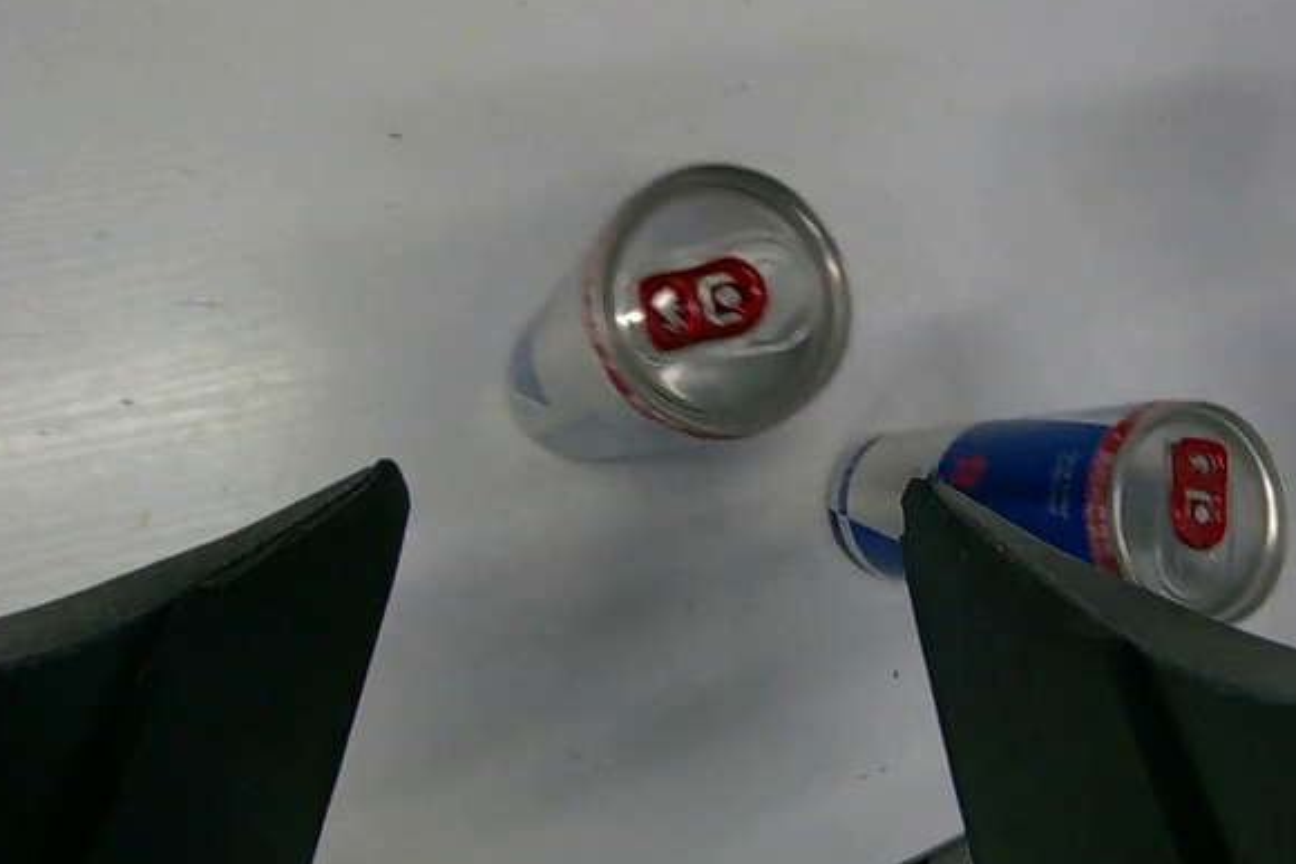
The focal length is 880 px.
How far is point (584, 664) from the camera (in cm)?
27.8
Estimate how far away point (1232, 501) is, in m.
0.20
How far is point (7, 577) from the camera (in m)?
0.23
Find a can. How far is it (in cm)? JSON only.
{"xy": [700, 318], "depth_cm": 16.0}
